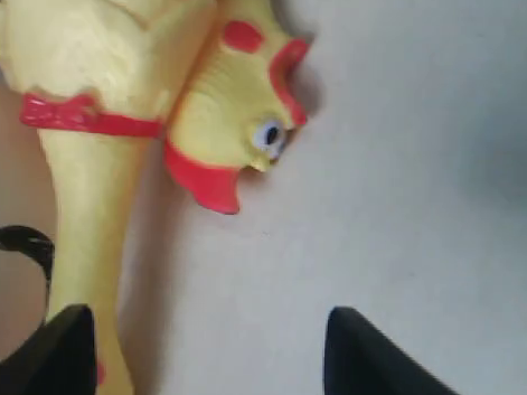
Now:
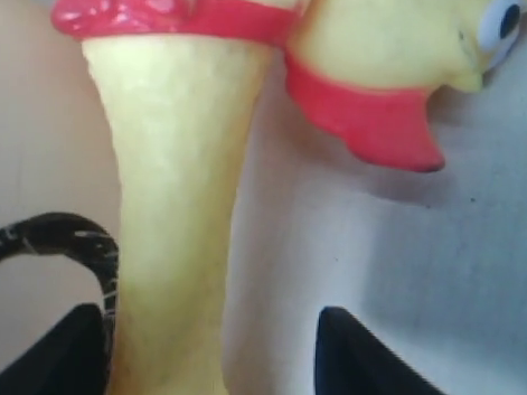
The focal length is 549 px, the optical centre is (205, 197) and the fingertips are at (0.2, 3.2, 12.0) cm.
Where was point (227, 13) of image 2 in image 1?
[115, 123]
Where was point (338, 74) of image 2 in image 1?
[189, 153]
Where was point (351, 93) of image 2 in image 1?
[196, 165]
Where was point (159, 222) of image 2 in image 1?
[79, 233]
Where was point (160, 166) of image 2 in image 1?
[79, 201]
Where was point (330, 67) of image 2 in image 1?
[185, 149]
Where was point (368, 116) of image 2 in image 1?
[204, 180]
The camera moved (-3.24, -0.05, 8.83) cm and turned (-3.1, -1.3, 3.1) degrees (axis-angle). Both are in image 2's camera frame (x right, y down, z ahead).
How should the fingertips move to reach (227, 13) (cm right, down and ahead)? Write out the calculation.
Same point in image 1: (115, 123)
Lens distortion: small
Without the rotation = (115, 123) rotated by (3.1, 1.3, -3.1) degrees = (122, 98)
Parallax in x = 122 - 227 = -105 px
Pixels from centre = 122 - 205 = -83 px
Depth = (focal length × move right - pixels from centre × move ahead) / parallax = (549 × (-3.24) - (-83) × 8.83) / (-105) = (-1778.76 - (-732.89)) / (-105) = -1045.87 / (-105) = 10.0 cm
Right of the camera = (x - centre x) × depth / focal length = (227 - 205) × 10.0 / 549 = 0.4 cm
Down from the camera = (y - centre y) × depth / focal length = (13 - 197) × 10.0 / 549 = -3.4 cm
Offset = (right, down, depth) - fingertips = (0.4, -3.4, 10.0) - (0.2, 3.2, 12.0) = (0.2, -6.6, -2.0) cm
Between the fingers? no
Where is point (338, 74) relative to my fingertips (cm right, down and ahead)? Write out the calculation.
Same point in image 1: (189, 153)
Lens distortion: small
Without the rotation = (189, 153) rotated by (3.1, 1.3, -3.1) degrees = (198, 124)
Parallax in x = 198 - 338 = -140 px
Pixels from centre = 198 - 205 = -7 px
Depth = (focal length × move right - pixels from centre × move ahead) / parallax = (549 × (-3.24) - (-7) × 8.83) / (-140) = (-1778.76 - (-61.81)) / (-140) = -1716.95 / (-140) = 12.3 cm
Right of the camera = (x - centre x) × depth / focal length = (338 - 205) × 12.3 / 549 = 3.0 cm
Down from the camera = (y - centre y) × depth / focal length = (74 - 197) × 12.3 / 549 = -2.8 cm
Offset = (right, down, depth) - fingertips = (3.0, -2.8, 12.3) - (0.2, 3.2, 12.0) = (2.8, -6.0, 0.3) cm
Between the fingers? no
